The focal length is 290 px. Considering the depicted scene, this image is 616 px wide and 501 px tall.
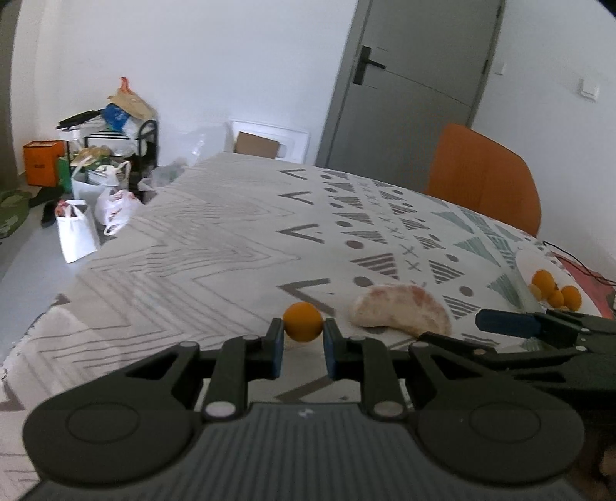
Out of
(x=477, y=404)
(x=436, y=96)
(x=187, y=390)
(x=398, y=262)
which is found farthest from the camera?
(x=436, y=96)

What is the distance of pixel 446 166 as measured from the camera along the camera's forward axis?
64.9cm

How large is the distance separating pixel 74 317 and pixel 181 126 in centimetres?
168.9

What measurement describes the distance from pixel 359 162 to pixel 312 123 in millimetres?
367

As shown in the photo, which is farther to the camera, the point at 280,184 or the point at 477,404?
the point at 280,184

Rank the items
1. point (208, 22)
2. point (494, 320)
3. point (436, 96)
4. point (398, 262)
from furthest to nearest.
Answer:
point (436, 96), point (208, 22), point (398, 262), point (494, 320)

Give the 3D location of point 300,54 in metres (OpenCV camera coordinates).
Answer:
(-0.028, -1.102, 1.276)

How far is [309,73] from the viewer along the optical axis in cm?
133.8

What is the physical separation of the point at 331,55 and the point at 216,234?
150.2cm

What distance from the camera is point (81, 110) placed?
131.3 centimetres

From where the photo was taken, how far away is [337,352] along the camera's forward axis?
0.105m

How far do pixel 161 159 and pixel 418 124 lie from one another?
5.265 feet

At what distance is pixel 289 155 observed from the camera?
62.76 inches

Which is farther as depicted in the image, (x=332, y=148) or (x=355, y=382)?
(x=332, y=148)

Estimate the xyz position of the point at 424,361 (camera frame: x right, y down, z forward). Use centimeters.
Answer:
(3.8, 3.3, 8.2)

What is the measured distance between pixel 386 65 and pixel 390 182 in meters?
0.729

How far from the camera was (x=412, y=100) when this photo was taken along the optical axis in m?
1.398

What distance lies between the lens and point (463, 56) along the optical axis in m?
1.199

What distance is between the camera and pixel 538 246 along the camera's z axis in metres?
0.457

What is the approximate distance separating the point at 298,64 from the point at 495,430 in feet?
5.488

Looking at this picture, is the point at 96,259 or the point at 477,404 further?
the point at 96,259

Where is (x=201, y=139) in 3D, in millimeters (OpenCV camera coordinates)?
(-556, -634, 1373)

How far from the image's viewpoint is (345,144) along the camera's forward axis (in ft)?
5.165
